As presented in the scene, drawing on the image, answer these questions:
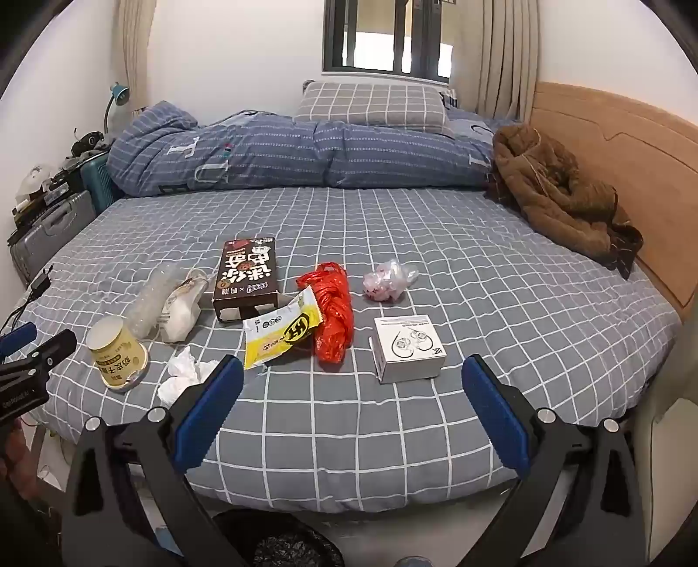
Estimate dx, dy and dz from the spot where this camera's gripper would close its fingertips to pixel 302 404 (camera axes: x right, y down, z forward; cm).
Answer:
(-5.5, 8.7, 12.5)

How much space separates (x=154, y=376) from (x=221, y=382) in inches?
11.04

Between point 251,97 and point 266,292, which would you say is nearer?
point 266,292

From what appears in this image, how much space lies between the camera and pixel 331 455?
0.726ft

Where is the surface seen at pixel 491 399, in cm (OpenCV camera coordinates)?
(4.7, 4.0, 7.8)

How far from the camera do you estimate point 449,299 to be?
0.412 meters

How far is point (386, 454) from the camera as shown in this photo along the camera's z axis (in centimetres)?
22.6

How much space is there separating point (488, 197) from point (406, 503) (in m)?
0.991

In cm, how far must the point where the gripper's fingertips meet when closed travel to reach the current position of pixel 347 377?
17.1

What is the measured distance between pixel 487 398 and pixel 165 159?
1.163m

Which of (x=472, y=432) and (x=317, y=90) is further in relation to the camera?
(x=317, y=90)

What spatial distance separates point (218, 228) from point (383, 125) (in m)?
0.682

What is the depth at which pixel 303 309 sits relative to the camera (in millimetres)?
317

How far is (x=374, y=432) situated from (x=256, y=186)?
84.8 cm

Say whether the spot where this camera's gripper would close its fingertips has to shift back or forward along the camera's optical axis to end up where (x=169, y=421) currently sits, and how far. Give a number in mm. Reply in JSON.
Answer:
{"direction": "back", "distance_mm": 70}

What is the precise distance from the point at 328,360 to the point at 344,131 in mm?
772

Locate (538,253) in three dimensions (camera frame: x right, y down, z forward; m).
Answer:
(0.445, -0.077, 0.544)

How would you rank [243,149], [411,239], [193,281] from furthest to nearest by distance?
[243,149]
[411,239]
[193,281]

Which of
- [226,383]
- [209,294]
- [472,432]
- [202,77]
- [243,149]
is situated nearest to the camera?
[226,383]

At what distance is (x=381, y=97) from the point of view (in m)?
0.902

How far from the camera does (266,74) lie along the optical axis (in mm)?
952

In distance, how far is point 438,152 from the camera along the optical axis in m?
0.820

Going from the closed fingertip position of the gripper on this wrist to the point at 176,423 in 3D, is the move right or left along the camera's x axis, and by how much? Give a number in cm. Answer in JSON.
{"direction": "left", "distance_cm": 5.4}

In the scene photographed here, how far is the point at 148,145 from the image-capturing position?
0.762 metres

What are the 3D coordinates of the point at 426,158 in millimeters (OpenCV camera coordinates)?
(241, -427, 820)

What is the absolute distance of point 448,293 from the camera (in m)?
0.424

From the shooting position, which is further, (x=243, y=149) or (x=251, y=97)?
(x=251, y=97)
